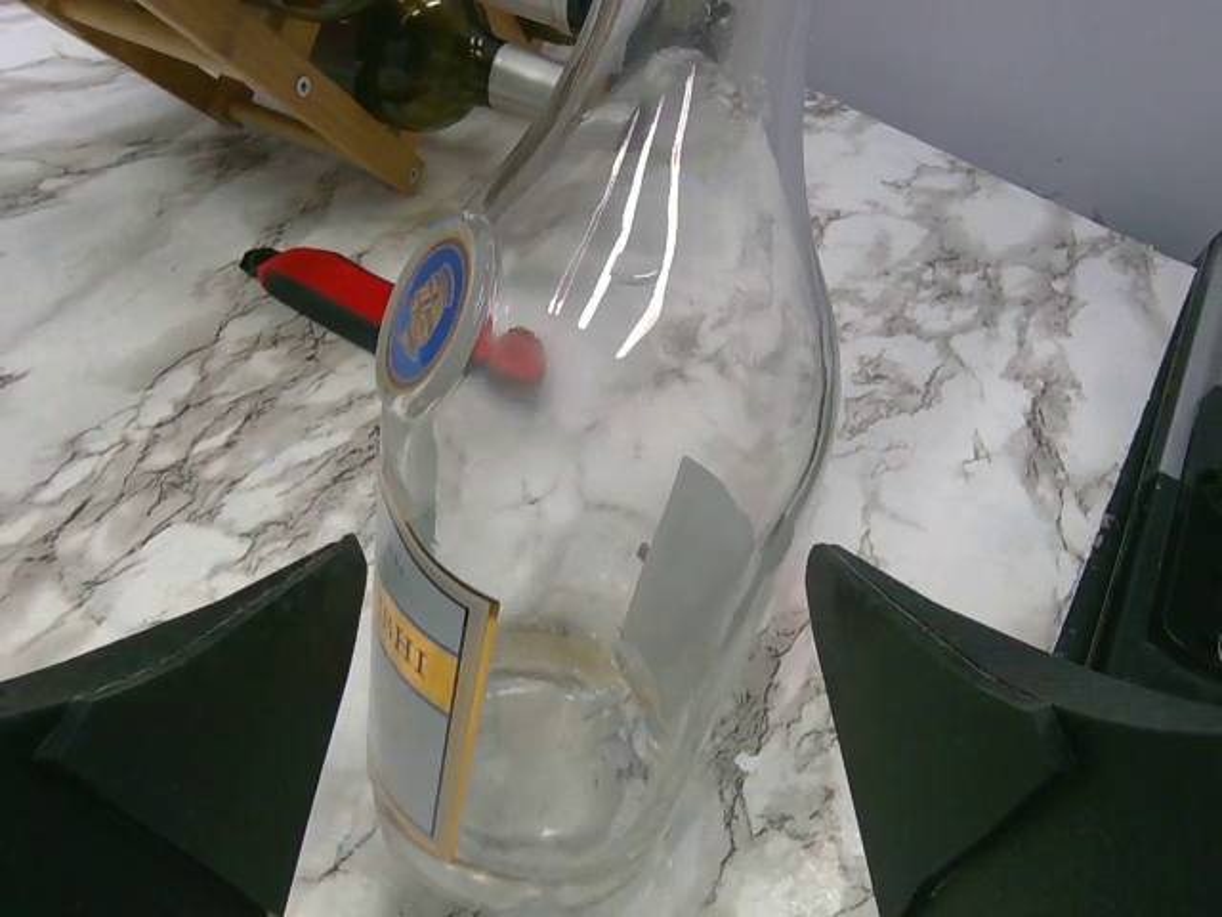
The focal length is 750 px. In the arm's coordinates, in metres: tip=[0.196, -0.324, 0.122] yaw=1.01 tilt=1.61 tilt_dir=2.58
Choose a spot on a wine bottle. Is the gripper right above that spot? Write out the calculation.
Wine bottle: at (422, 62)
Spot straight below the gripper: (538, 764)
Error right in the picture ≈ -0.077 m
Error up in the picture ≈ 0.272 m
Picture right, in the arm's axes = (cos(yaw), sin(yaw)) = (cos(1.01), sin(1.01)) = (0.532, 0.847)
Picture up, in the arm's axes = (-sin(yaw), cos(yaw)) = (-0.847, 0.532)
Move = error right · picture right + error up · picture up = -0.077 · (0.532, 0.847) + 0.272 · (-0.847, 0.532) = (-0.271, 0.079) m
Target = tip + move = (0.196, -0.324) + (-0.271, 0.079) = (-0.075, -0.245) m
Length of the move = √((-0.271)² + 0.079²) = 0.282 m
Lined up (within 0.02 m)? 0.282 ≥ 0.02, so no
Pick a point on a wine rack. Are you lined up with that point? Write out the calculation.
Wine rack: at (214, 52)
Spot straight below the gripper: (538, 764)
Error right in the picture ≈ -0.133 m
Error up in the picture ≈ 0.191 m
Picture right, in the arm's axes = (cos(yaw), sin(yaw)) = (cos(1.01), sin(1.01)) = (0.532, 0.847)
Picture up, in the arm's axes = (-sin(yaw), cos(yaw)) = (-0.847, 0.532)
Move = error right · picture right + error up · picture up = -0.133 · (0.532, 0.847) + 0.191 · (-0.847, 0.532) = (-0.233, -0.011) m
Target = tip + move = (0.196, -0.324) + (-0.233, -0.011) = (-0.037, -0.335) m
Length of the move = √((-0.233)² + (-0.011)²) = 0.233 m
Lined up (within 0.02 m)? 0.233 ≥ 0.02, so no
